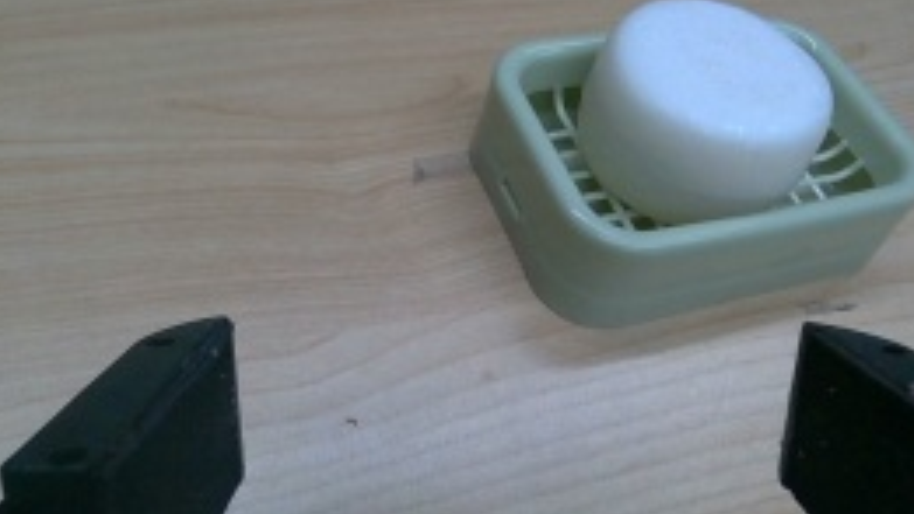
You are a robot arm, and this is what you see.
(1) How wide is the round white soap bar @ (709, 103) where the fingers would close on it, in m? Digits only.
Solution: 0.061
